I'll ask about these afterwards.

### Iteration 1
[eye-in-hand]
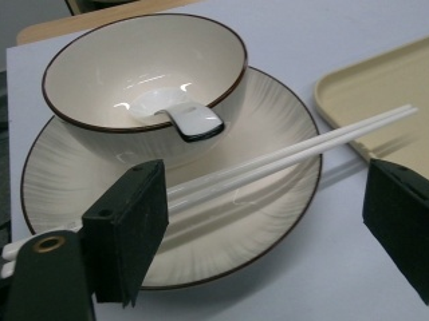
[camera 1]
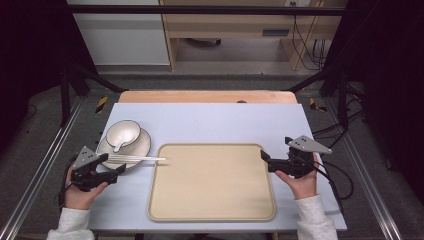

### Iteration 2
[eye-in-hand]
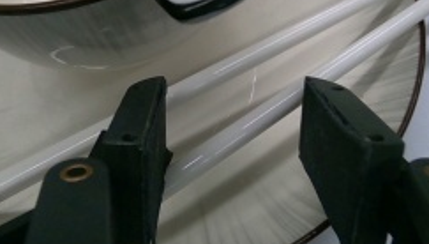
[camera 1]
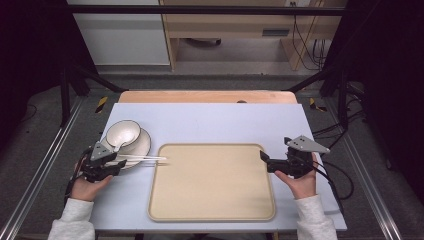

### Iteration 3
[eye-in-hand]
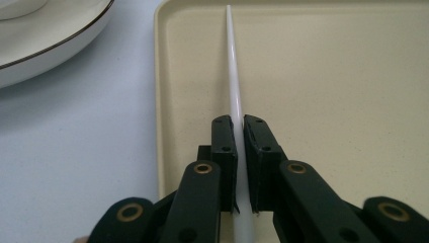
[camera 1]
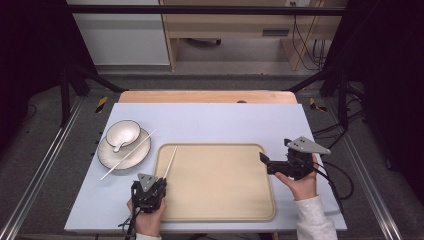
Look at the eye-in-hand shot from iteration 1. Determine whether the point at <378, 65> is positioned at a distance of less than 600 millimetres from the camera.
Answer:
yes
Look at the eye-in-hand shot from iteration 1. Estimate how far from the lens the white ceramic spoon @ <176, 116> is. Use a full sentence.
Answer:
The white ceramic spoon @ <176, 116> has a depth from the camera of 121 millimetres.
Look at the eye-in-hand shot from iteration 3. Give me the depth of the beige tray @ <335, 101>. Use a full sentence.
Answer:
Relative to the camera, the beige tray @ <335, 101> sits at a depth of 143 millimetres.
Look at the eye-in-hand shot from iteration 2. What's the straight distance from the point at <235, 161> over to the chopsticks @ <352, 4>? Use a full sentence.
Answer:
The distance separating the point at <235, 161> and the chopsticks @ <352, 4> is roughly 68 millimetres.
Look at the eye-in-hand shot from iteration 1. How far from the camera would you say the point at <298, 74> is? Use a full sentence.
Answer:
Measured from the camera, the point at <298, 74> is 264 millimetres away.
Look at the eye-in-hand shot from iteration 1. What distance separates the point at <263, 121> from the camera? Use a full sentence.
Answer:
The point at <263, 121> lies at roughly 217 millimetres from the camera.
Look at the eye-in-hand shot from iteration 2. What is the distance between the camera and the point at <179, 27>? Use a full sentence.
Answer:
The camera sees the point at <179, 27> at a depth of 102 millimetres.
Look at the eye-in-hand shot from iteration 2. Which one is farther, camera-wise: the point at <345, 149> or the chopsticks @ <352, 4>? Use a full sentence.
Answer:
Of the point at <345, 149> and the chopsticks @ <352, 4>, the one with the larger depth is the chopsticks @ <352, 4>.
